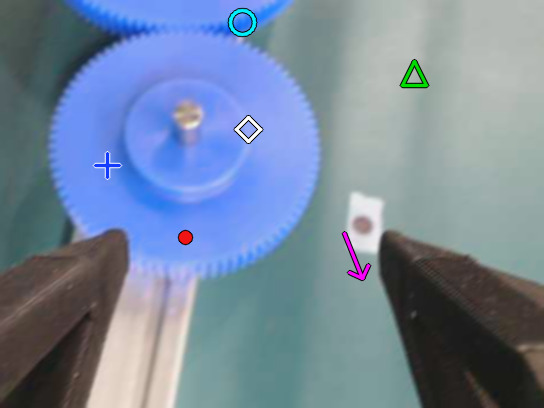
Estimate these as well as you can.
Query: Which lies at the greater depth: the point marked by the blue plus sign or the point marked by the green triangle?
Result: the point marked by the green triangle
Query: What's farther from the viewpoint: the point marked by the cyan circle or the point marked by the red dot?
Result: the point marked by the cyan circle
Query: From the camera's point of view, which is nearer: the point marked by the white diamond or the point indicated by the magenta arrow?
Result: the point marked by the white diamond
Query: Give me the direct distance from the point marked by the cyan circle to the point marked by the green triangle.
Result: approximately 120 mm
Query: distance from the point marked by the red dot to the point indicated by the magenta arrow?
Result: approximately 109 mm
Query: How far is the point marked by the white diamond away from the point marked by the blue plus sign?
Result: approximately 65 mm
